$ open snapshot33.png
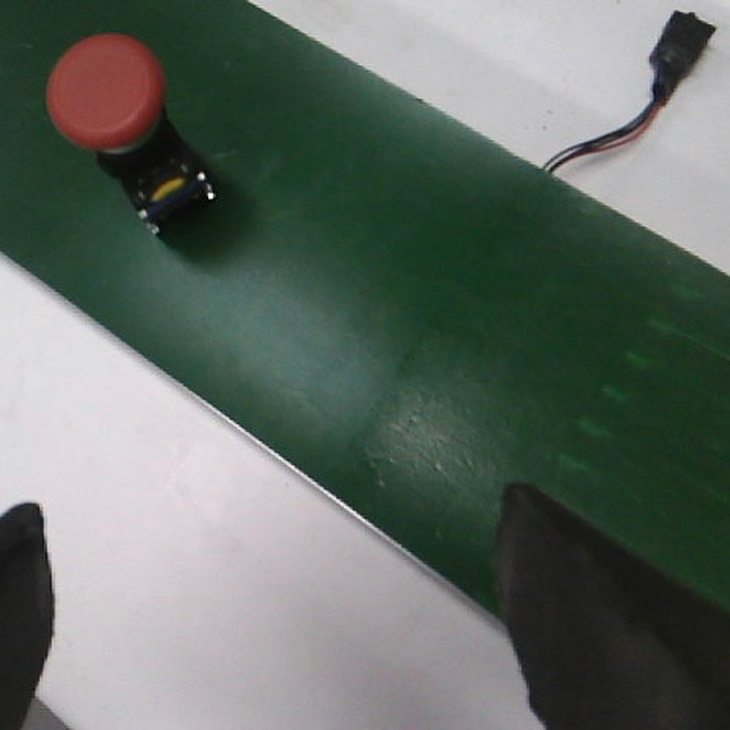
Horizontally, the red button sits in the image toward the left.
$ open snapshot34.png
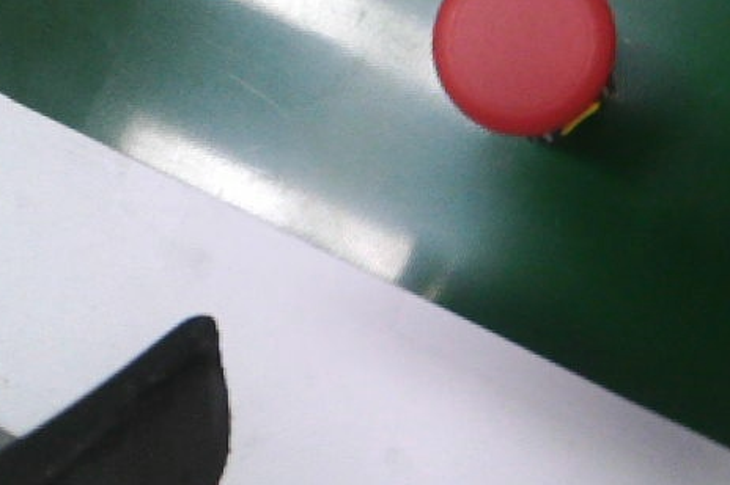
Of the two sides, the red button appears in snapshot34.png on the right.
